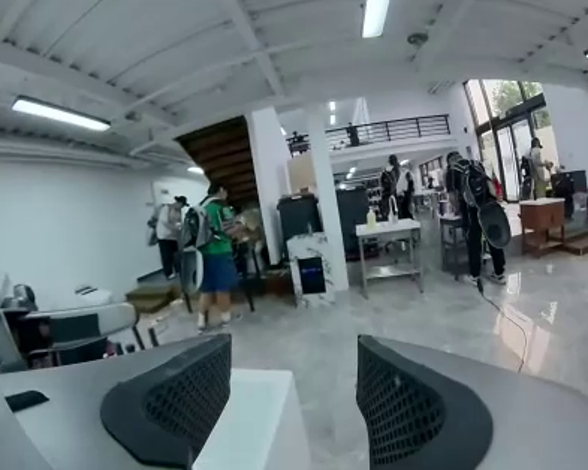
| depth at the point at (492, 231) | 182 cm |
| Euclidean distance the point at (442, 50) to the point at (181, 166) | 550 cm |
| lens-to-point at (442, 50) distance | 207 cm |
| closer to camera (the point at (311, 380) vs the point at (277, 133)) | the point at (311, 380) |
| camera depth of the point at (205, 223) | 215 cm |
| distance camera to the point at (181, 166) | 499 cm |
